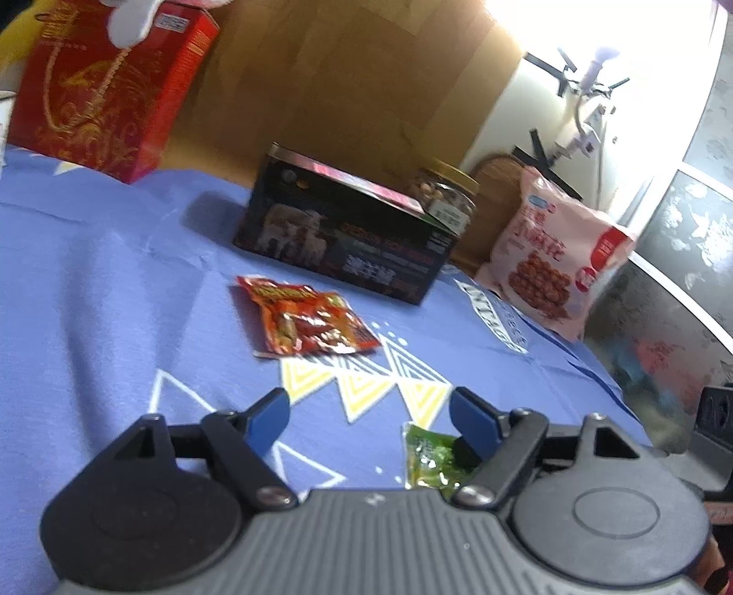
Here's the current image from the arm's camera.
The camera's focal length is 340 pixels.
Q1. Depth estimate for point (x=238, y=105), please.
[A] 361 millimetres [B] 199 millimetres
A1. A

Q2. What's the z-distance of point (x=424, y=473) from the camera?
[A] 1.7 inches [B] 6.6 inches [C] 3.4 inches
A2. B

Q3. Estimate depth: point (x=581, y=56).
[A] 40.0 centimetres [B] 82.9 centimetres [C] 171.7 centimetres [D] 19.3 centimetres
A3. A

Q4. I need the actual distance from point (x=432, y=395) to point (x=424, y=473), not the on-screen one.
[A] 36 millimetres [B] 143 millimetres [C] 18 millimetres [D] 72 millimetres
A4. D

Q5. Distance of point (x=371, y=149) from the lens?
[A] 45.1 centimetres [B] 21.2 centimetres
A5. A

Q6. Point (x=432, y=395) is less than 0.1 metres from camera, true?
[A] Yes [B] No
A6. B

